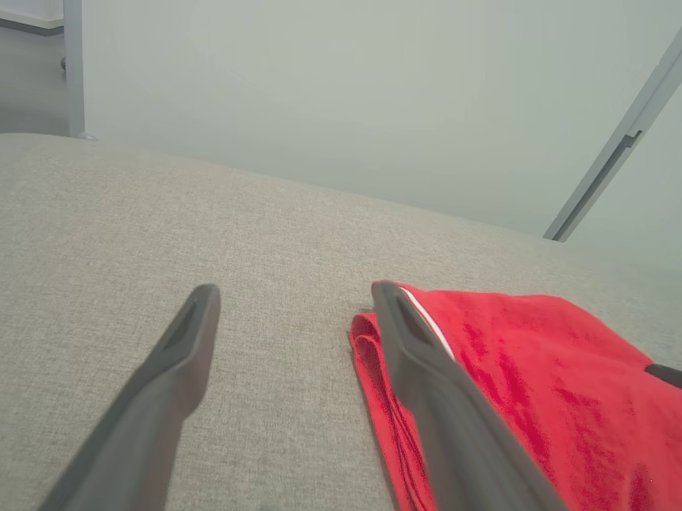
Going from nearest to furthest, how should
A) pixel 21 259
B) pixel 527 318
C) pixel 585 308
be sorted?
pixel 21 259, pixel 527 318, pixel 585 308

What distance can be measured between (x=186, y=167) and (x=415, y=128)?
452 mm

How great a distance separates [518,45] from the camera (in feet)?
2.135

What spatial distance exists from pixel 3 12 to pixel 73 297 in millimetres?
2753

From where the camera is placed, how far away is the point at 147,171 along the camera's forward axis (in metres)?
0.359

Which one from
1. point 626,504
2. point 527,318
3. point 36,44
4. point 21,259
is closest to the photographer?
point 626,504

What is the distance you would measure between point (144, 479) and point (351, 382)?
0.169 metres

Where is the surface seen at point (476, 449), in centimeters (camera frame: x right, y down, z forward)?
(2.1, 3.1, 6.5)

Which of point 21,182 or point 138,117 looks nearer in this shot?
point 21,182

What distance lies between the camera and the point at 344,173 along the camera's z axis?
2.469ft

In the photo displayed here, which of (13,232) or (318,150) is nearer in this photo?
(13,232)

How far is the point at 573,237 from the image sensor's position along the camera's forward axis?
2.916ft

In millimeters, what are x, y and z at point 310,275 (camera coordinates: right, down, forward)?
(-23, 15, 287)

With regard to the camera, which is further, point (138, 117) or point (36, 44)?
point (36, 44)

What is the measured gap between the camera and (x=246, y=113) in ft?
2.194

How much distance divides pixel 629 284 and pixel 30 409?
54.8cm

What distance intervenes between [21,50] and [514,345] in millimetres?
2540

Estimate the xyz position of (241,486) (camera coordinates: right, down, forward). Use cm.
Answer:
(-4.1, 9.7, 16.2)

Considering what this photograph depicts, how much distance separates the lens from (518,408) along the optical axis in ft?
0.725

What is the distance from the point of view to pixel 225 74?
0.627 m

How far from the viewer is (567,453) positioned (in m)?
0.199

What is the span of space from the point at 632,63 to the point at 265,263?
0.760m

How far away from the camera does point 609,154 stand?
0.778m
